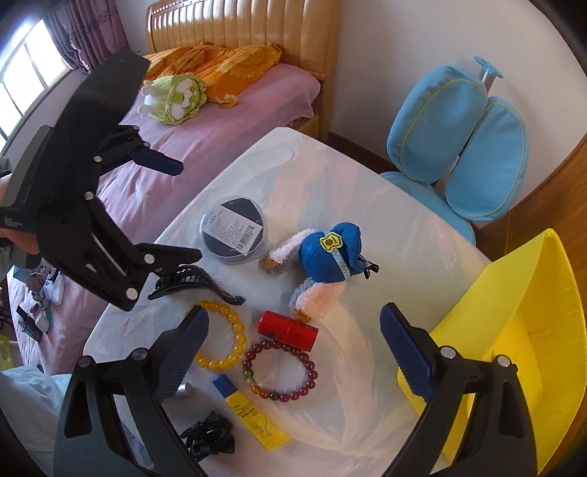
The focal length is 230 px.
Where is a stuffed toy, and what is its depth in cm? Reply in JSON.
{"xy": [329, 255], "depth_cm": 19.3}
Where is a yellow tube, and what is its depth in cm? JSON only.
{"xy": [255, 421], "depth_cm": 16.6}
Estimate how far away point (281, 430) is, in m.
0.17
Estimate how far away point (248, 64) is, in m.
0.68
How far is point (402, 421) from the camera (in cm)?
16.9
